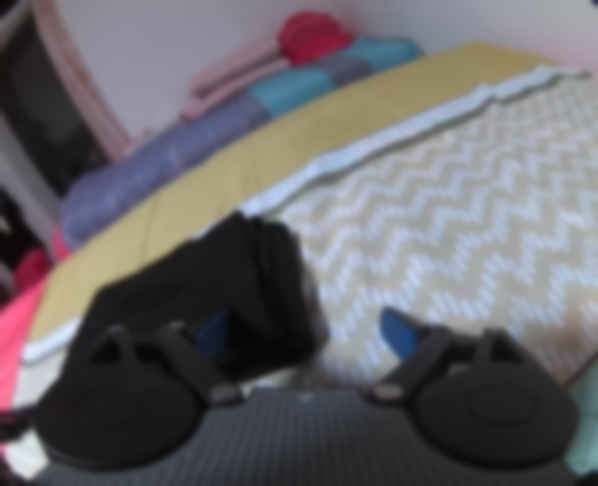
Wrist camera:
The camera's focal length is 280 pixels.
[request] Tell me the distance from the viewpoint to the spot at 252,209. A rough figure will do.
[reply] Approximately 332 mm.
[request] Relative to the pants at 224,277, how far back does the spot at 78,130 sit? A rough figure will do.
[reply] 1180 mm.
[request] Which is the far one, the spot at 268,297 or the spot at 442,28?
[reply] Probably the spot at 442,28.
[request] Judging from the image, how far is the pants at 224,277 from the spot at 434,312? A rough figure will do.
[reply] About 137 mm, straight-line.
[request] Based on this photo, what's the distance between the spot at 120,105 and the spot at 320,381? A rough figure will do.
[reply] Close to 1790 mm.
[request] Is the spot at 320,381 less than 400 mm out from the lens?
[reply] yes
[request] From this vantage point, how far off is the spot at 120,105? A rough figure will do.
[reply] Depth: 1240 mm.
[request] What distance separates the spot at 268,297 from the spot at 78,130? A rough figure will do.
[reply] Best guess: 2154 mm.
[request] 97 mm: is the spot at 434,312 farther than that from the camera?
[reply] yes
